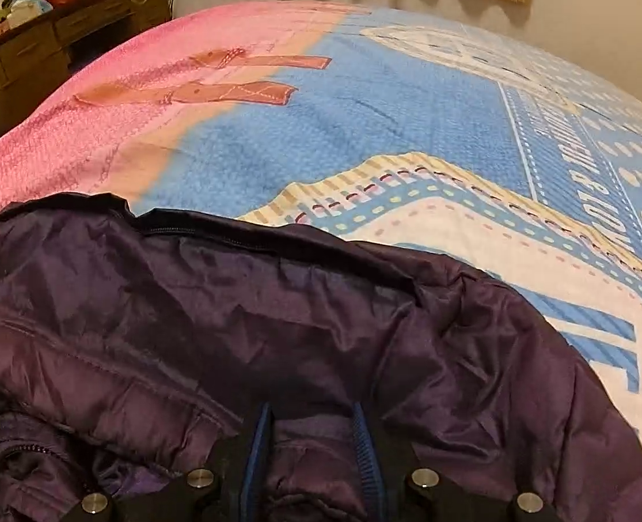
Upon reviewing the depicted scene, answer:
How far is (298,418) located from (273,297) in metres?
0.046

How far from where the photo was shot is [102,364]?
11.5 centimetres

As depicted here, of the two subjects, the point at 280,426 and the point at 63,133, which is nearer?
the point at 280,426

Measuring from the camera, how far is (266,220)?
18.6cm

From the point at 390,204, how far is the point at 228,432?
14.6 cm

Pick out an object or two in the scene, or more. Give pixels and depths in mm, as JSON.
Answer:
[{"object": "jacket", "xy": [201, 315], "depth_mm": 128}]

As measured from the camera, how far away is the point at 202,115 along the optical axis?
0.886 feet

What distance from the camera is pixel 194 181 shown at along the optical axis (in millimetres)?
209

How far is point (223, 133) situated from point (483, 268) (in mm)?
197

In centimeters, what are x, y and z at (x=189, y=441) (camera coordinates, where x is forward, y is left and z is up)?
(9.8, 4.2, -5.6)

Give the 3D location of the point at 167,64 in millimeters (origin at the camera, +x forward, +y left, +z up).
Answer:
(375, 186, 258)

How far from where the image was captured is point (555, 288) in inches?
6.41

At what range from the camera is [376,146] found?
23.8 centimetres

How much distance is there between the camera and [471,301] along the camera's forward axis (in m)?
0.130

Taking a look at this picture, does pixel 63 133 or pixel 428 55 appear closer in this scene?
pixel 63 133

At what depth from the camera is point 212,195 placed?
0.200m

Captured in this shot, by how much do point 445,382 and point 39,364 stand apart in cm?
16.0

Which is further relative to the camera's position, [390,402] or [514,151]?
[514,151]
